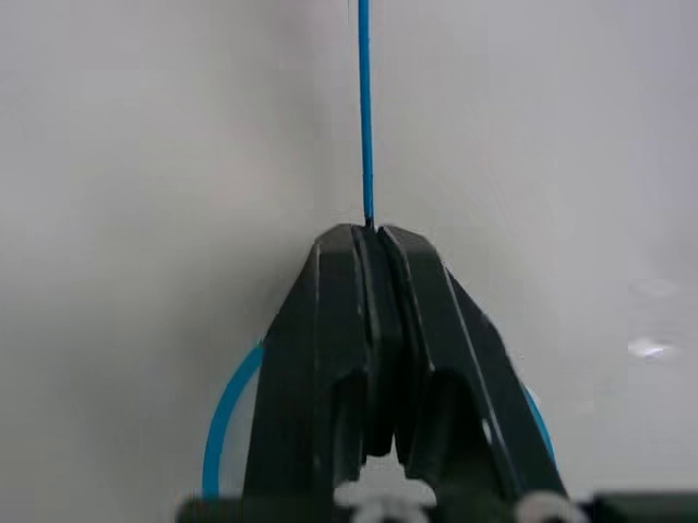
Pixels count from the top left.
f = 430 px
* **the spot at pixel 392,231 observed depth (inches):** 3
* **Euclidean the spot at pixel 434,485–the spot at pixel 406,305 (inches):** 1
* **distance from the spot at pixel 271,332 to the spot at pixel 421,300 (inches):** 1
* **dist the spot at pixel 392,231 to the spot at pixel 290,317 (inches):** 1
